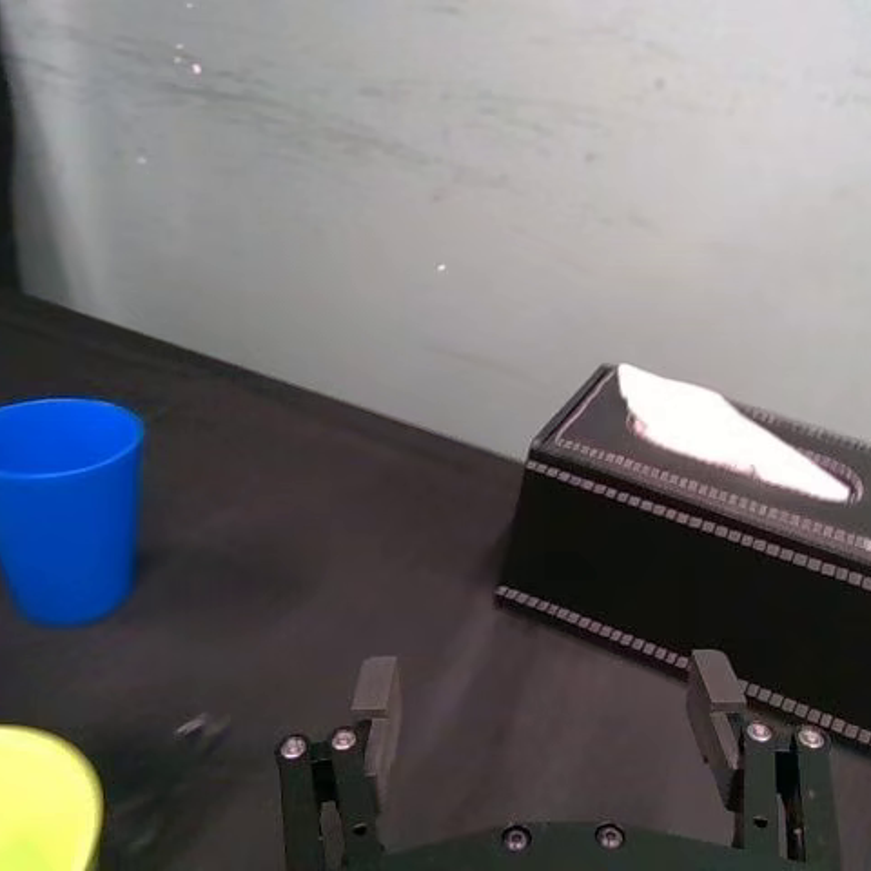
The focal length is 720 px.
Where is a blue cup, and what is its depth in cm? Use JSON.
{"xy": [42, 489], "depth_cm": 26.0}
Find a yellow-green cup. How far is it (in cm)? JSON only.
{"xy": [6, 797], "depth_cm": 17.0}
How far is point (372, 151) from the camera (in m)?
0.720
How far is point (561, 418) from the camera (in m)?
0.345
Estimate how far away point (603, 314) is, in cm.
69.5
